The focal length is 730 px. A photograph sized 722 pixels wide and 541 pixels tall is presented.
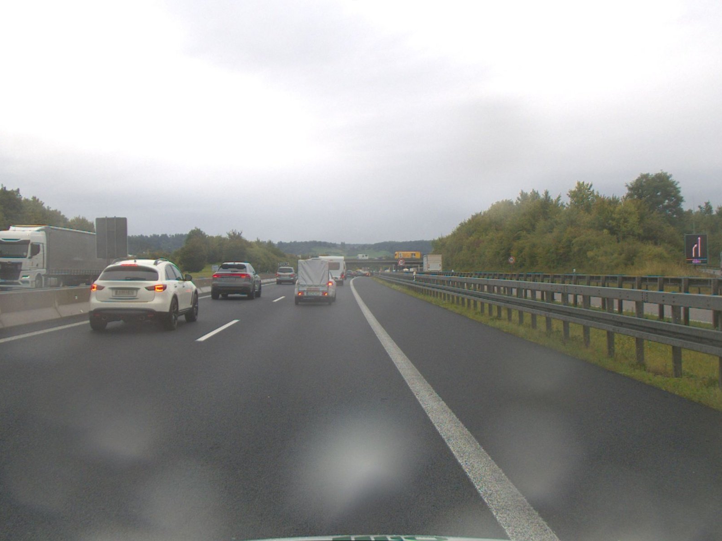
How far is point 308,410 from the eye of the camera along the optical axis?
25.8 ft

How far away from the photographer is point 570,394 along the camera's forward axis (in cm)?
904

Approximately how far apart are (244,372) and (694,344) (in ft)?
20.6

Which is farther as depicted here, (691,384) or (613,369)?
(613,369)

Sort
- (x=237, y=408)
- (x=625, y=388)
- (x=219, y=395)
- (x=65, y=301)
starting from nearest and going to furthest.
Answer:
(x=237, y=408), (x=219, y=395), (x=625, y=388), (x=65, y=301)

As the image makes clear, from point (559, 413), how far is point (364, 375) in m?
3.26

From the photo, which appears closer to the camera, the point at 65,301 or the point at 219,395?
the point at 219,395

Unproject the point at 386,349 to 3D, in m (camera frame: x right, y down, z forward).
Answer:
(0.47, 1.42, 13.76)

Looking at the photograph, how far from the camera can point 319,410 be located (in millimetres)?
7892

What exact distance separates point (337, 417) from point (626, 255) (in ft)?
169

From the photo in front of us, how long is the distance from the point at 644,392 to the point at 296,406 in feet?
14.5

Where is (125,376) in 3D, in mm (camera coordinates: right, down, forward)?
(-3286, 1412, 10141)

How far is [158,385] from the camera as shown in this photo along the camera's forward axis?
9412mm

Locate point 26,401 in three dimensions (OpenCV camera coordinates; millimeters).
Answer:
(-3828, 1426, 8298)

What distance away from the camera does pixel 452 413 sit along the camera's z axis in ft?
25.5

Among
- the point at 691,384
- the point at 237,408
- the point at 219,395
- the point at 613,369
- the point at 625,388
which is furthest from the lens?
the point at 613,369

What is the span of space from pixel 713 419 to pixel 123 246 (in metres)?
26.1

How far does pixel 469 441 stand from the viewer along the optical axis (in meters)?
6.54

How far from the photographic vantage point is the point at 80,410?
7680 millimetres

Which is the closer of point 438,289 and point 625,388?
point 625,388

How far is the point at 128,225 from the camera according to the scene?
2991 centimetres

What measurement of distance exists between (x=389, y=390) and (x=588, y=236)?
60.9 meters

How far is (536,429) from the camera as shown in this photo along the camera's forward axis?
22.5 feet
